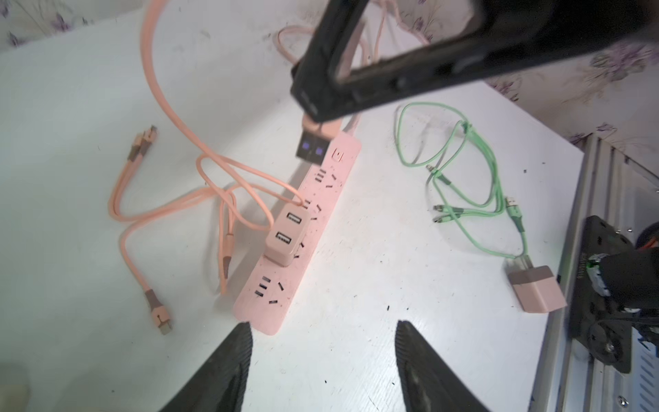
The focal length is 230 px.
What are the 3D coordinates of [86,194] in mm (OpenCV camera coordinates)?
(-243, -8, 235)

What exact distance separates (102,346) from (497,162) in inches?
20.99

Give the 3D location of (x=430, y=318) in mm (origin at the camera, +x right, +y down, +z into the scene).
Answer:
(116, 119, 255)

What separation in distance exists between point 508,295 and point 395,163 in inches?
8.31

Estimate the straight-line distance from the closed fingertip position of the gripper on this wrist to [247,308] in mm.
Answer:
129

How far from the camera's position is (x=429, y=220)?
12.05 inches

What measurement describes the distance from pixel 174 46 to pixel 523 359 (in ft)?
1.936

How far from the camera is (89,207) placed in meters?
0.230

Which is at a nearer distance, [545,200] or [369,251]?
[369,251]

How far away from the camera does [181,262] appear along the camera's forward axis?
22.7 cm

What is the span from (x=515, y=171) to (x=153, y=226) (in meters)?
0.513

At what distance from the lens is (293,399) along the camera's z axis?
0.202 metres

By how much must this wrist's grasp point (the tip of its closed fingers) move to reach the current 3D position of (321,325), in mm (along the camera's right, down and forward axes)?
(-5, 63, 135)

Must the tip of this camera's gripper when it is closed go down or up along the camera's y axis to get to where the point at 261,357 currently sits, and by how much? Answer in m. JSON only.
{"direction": "down", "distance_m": 0.081}

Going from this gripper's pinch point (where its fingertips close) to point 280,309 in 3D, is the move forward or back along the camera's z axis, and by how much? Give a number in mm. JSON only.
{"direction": "forward", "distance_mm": 109}

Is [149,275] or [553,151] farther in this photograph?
[553,151]

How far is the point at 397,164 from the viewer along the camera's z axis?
334 millimetres

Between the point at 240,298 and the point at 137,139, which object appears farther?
the point at 137,139

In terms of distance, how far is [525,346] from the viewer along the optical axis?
265mm

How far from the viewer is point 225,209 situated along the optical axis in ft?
0.845

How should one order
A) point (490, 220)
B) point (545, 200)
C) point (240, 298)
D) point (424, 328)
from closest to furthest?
point (240, 298), point (424, 328), point (490, 220), point (545, 200)

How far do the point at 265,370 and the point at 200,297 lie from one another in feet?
0.284

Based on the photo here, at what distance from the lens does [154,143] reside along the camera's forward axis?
27.2 cm

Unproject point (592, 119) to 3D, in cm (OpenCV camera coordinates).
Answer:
(53.4, -15.7, 46.2)

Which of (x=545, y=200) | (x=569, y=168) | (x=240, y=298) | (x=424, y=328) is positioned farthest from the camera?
(x=569, y=168)

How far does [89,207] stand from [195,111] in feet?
0.498

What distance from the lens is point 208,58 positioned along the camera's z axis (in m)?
0.344
